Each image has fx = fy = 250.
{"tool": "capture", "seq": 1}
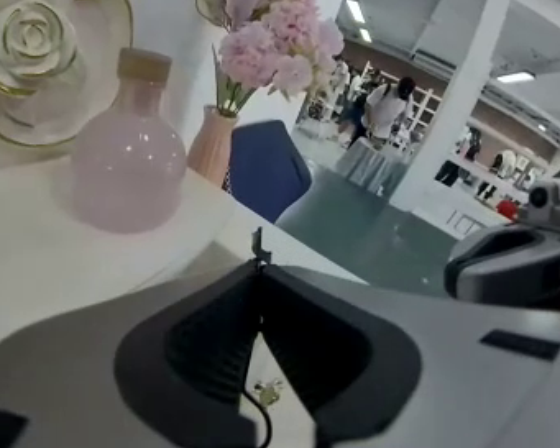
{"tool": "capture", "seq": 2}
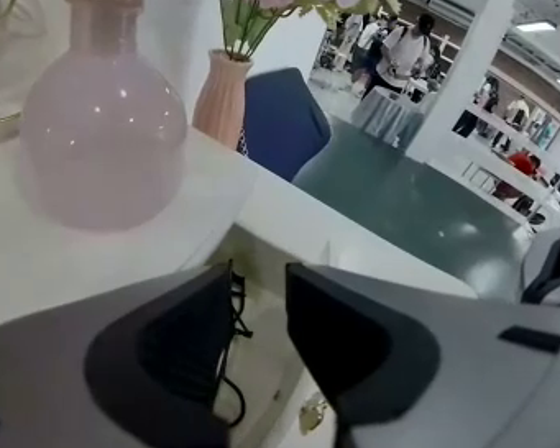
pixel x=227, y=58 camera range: 0.6 feet
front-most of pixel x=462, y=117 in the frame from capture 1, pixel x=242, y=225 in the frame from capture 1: pixel x=242, y=225 in the frame from capture 1
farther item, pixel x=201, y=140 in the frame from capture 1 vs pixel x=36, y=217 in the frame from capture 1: pixel x=201, y=140 in the frame from capture 1
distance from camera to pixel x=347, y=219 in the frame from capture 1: 7.0 feet
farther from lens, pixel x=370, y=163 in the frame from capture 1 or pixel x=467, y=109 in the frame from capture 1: pixel x=370, y=163 in the frame from capture 1
